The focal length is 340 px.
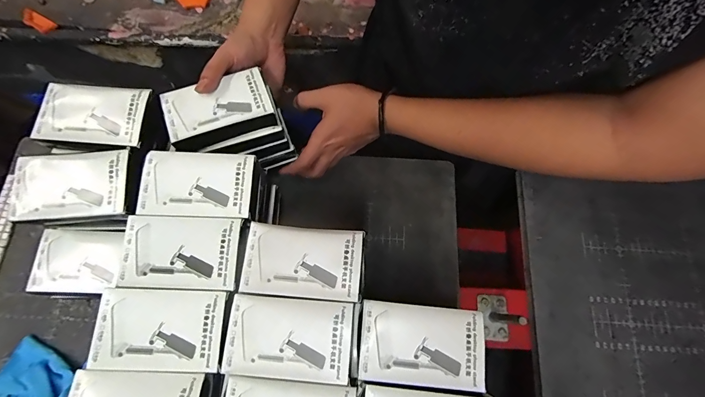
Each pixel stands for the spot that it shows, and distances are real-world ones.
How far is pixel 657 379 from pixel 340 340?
0.442 meters

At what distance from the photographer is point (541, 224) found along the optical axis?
1.590ft

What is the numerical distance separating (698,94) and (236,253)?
364mm

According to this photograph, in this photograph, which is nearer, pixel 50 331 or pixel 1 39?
pixel 50 331

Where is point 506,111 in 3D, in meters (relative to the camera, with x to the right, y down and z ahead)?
(0.147, -0.083, 0.321)

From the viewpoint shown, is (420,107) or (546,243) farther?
(546,243)

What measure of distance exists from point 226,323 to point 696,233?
652 millimetres

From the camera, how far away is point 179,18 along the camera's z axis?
2.316 ft

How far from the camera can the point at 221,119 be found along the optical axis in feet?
1.207

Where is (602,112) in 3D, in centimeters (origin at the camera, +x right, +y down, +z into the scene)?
(19.8, -6.9, 26.7)

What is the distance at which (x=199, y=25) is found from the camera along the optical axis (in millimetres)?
712

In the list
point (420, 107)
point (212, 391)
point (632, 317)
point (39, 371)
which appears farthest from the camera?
point (632, 317)

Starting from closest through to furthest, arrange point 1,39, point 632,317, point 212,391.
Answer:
point 212,391 → point 632,317 → point 1,39

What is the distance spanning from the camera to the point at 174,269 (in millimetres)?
322

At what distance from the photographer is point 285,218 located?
46.2 centimetres

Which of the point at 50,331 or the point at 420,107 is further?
the point at 50,331

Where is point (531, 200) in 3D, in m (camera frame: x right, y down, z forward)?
(0.266, 0.002, 0.499)

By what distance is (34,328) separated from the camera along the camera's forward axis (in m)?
0.432

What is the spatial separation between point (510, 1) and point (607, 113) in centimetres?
11.7

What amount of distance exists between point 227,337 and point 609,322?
481mm

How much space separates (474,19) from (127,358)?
1.372 ft

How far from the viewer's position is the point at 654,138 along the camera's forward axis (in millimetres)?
236

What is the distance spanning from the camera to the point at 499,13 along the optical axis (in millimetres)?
259
